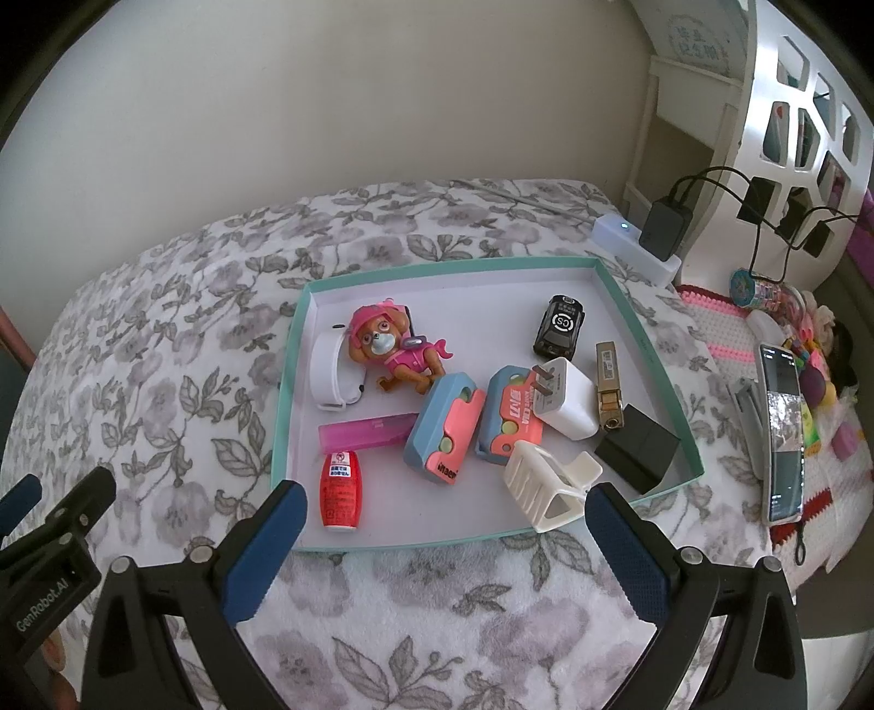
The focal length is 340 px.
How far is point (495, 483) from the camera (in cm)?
21.7
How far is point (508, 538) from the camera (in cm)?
19.9
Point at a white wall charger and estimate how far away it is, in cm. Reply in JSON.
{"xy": [565, 401], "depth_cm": 19.7}
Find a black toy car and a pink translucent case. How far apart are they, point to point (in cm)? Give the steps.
Black toy car: at (559, 327), depth ~ 25.0 cm
Pink translucent case: at (368, 429), depth ~ 21.6 cm
Gap in the image plane ~ 15.8 cm
Depth gap = 25.0 - 21.6 = 3.4 cm
Straight-line distance = sqrt(gap in the image plane**2 + depth gap**2) = sqrt(15.8**2 + 3.4**2) = 16.2 cm
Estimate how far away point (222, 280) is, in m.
0.35
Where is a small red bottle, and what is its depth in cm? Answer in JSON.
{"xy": [342, 489], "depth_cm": 19.9}
